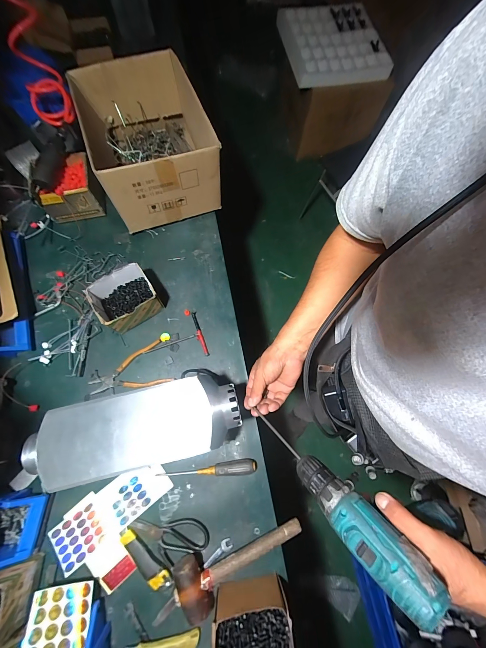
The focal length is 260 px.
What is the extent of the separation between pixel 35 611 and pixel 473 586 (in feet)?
2.371

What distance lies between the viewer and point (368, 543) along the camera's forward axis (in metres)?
0.278

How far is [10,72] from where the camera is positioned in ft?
2.538

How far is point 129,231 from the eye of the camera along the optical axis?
0.746m

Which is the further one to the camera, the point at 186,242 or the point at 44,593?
the point at 186,242

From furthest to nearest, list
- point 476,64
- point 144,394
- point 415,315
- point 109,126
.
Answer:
1. point 109,126
2. point 144,394
3. point 415,315
4. point 476,64

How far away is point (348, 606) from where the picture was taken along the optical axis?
1.080 m

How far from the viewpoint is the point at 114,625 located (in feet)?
1.712

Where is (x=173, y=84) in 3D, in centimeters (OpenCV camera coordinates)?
(-21.3, -73.6, 78.9)

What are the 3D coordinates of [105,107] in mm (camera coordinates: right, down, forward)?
(-403, -638, 755)

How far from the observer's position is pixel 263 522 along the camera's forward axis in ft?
1.880

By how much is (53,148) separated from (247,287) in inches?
40.15

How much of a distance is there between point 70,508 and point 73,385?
0.892 feet

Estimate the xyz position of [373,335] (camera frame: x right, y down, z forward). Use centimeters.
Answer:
(17.7, 1.5, 34.8)

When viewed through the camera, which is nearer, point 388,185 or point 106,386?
point 388,185

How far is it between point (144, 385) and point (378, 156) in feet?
2.084

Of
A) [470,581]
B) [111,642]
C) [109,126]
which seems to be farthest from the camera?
[109,126]

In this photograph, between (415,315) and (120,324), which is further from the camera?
(120,324)

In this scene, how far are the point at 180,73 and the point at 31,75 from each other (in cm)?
47.9

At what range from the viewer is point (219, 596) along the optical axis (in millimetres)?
505

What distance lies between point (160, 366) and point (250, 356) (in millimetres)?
990

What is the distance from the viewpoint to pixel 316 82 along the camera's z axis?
54.73 inches

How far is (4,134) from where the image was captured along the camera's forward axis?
2.812 ft
